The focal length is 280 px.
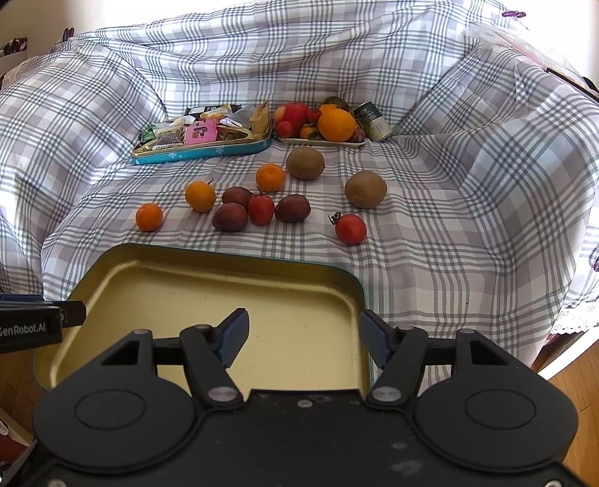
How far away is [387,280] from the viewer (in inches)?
11.41

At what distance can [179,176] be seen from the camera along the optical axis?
44.8cm

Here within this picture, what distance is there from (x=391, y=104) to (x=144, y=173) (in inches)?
21.74

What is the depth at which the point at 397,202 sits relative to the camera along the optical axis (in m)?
0.38

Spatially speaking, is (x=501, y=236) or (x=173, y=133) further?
(x=173, y=133)

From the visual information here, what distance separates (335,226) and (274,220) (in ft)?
0.27

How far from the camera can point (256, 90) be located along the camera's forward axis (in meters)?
0.61

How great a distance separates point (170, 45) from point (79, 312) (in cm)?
66.0

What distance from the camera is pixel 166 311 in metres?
0.27

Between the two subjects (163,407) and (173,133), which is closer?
(163,407)

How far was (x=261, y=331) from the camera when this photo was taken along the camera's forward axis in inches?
10.21

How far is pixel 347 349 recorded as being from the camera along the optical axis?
249mm

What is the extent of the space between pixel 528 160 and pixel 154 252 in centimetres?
46.4

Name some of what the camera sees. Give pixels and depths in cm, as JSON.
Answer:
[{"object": "green can", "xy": [378, 126], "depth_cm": 57.4}]

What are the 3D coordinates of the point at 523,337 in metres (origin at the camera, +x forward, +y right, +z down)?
(0.237, 0.249, 0.106)

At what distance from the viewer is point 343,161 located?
18.62 inches

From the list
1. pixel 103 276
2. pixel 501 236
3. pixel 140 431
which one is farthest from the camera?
pixel 501 236

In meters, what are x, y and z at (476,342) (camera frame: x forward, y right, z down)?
(0.075, 0.055, 0.031)
